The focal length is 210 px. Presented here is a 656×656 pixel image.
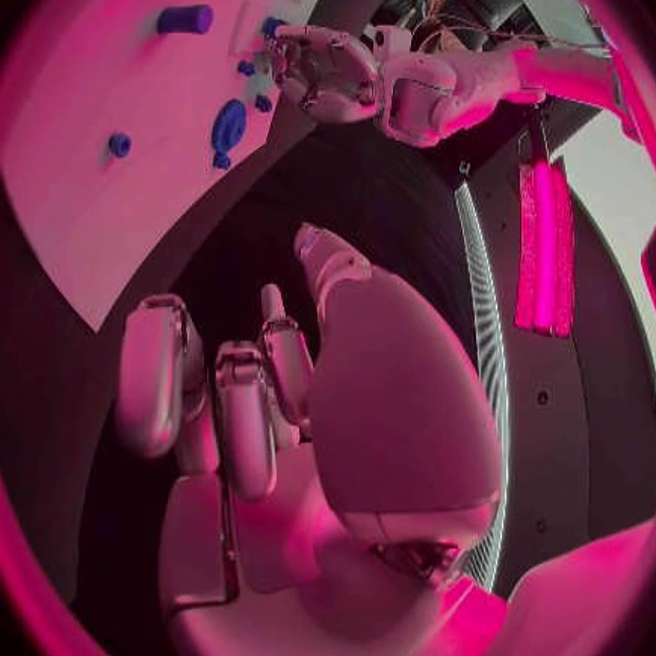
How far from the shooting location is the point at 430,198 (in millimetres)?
1883

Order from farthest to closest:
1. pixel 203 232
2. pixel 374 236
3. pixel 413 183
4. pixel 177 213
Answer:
pixel 413 183 > pixel 374 236 > pixel 203 232 > pixel 177 213

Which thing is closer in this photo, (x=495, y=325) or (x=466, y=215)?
(x=495, y=325)

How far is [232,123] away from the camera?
0.187m

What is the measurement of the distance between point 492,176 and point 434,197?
4.164 ft

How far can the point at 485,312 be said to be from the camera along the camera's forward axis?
150.0 cm

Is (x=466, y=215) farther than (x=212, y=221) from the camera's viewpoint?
Yes

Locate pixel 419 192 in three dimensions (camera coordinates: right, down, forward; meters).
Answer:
(0.926, -1.096, 1.769)

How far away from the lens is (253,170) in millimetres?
388

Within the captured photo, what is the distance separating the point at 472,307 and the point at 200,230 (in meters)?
2.096

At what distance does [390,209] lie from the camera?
1368mm

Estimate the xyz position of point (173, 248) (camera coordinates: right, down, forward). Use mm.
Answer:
(-235, -94, 248)

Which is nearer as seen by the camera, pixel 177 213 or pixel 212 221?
pixel 177 213

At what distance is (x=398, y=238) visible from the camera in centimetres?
130.6

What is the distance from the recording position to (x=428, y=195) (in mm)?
1883

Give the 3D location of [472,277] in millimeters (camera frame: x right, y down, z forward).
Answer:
(1492, -412, 1772)

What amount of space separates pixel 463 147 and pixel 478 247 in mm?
1592

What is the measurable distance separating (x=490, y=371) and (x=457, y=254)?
1.049 metres

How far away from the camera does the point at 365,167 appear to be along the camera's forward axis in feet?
4.482

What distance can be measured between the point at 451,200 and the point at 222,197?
10.088 feet

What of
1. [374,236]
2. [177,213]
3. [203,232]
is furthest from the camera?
[374,236]

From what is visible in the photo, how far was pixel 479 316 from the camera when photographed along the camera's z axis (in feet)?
5.040

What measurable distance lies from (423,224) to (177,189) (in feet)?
6.043
